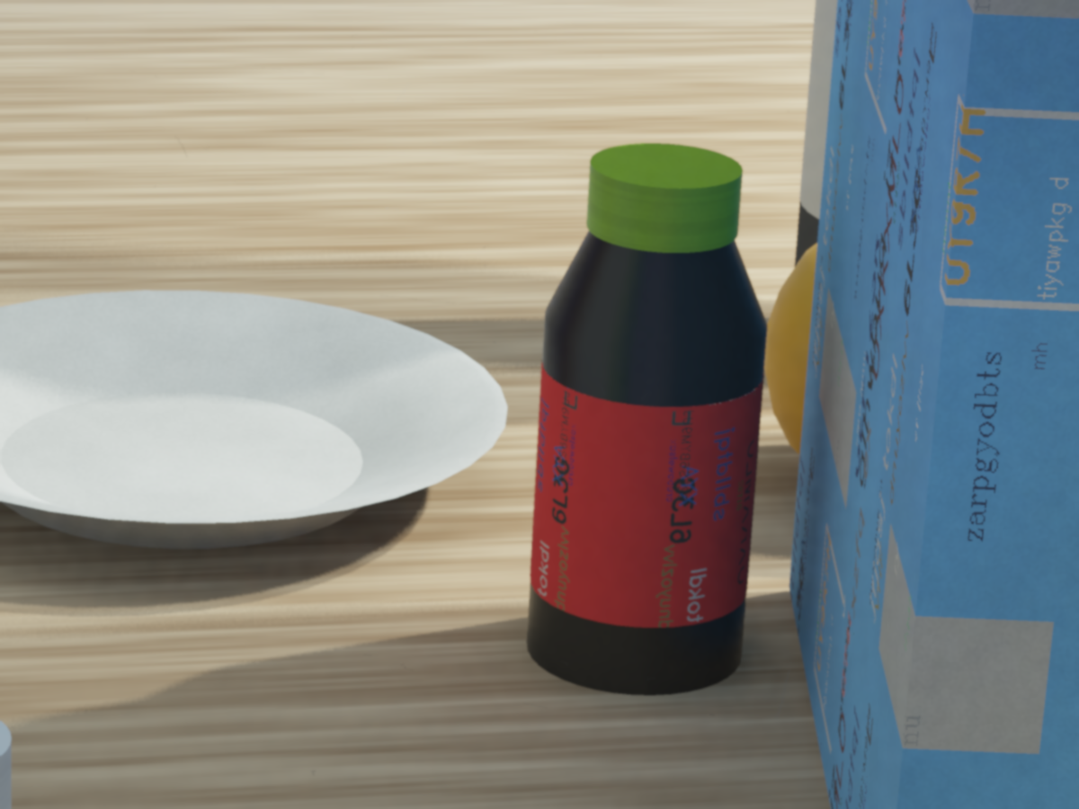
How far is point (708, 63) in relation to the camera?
1183 mm

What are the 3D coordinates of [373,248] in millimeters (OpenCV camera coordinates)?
(-45, -42, 990)

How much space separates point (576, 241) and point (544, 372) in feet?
0.913

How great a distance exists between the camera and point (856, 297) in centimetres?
68.6

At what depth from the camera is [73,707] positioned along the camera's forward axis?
2.350ft

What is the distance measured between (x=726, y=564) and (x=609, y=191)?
3.15 inches

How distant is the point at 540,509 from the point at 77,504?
0.395 ft

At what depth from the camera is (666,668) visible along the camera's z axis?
0.734m

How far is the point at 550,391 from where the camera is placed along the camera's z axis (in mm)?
726

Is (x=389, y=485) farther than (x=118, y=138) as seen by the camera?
No

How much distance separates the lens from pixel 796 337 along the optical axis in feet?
2.668

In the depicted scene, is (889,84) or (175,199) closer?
(889,84)

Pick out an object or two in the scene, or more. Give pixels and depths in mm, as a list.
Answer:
- plate (225, 415): 857 mm

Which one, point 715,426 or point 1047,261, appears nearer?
point 1047,261

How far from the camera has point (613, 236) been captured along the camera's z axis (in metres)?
0.712

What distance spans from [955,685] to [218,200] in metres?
0.471

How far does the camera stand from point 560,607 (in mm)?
736

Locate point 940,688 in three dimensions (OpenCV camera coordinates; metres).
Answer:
(0.064, 0.046, 0.590)
